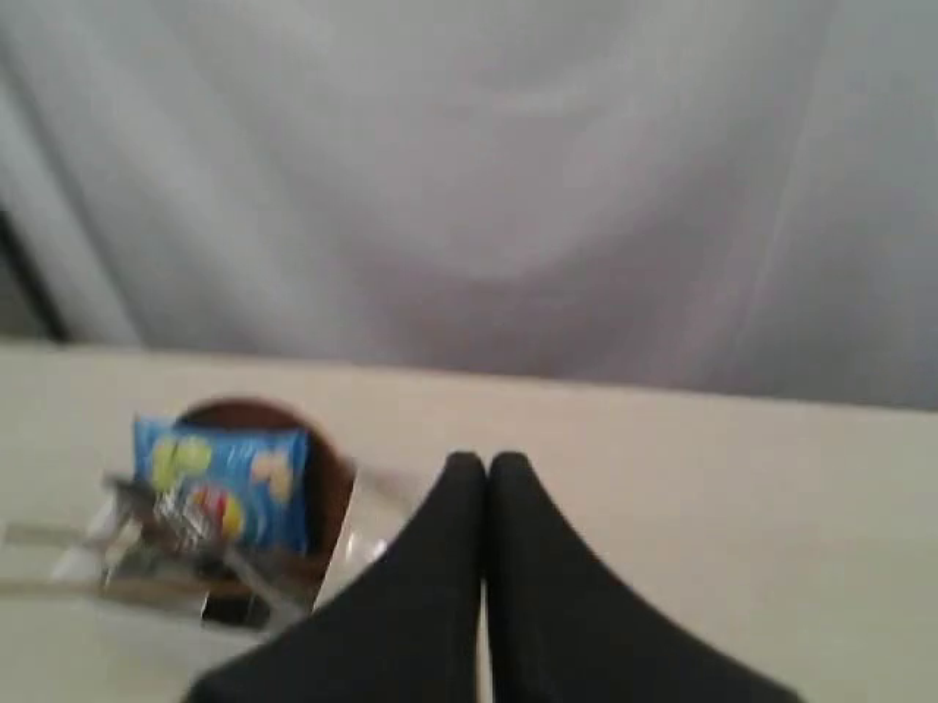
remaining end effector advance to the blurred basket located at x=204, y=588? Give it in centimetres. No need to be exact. 28 centimetres along the approach axis.
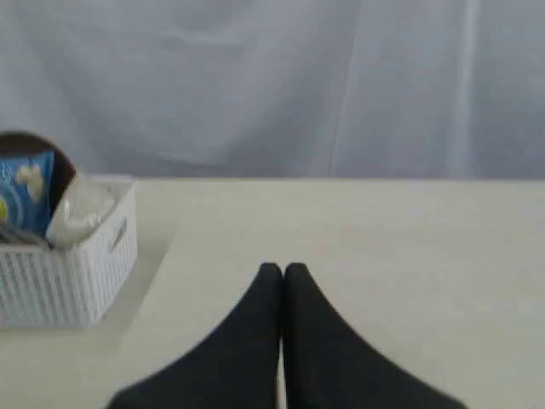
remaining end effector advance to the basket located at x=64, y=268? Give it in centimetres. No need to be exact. 22 centimetres along the approach axis.
